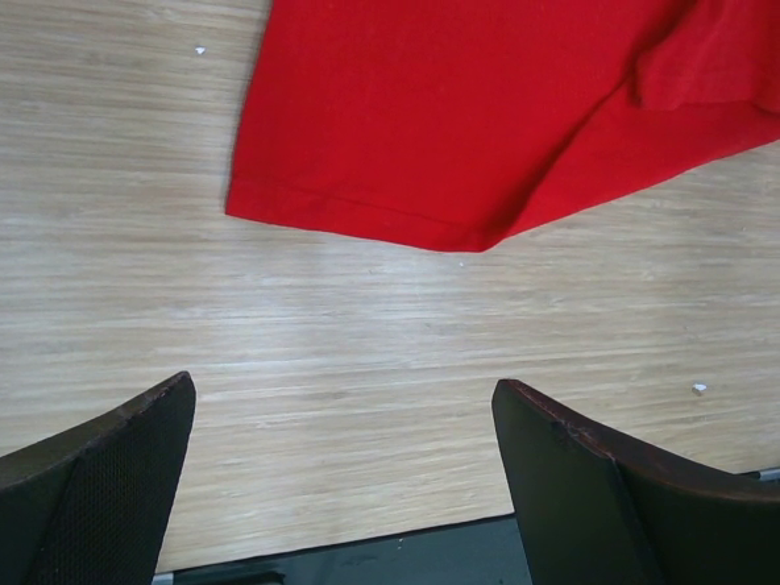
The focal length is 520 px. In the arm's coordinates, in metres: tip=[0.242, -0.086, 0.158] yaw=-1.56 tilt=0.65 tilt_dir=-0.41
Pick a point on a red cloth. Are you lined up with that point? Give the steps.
Red cloth: pixel (439, 124)
Where the gripper would land, going straight down: (269, 279)
Gap right in the image ≈ 0.096 m
Gap up in the image ≈ 0.082 m
Image right, in the arm's axes = (cos(yaw), sin(yaw)) = (cos(-1.56), sin(-1.56)) = (0.011, -1.000)
Image up, in the arm's axes = (-sin(yaw), cos(yaw)) = (1.000, 0.011)
Move = gap right * image right + gap up * image up = 0.096 * (0.011, -1.000) + 0.082 * (1.000, 0.011) = (0.083, -0.095) m
Target = tip + move = (0.242, -0.086) + (0.083, -0.095) = (0.325, -0.181) m
Distance to move = sqrt(0.083^2 + (-0.095)^2) = 0.126 m
Lined up (within 0.02 m)? 0.126 >= 0.02, so no
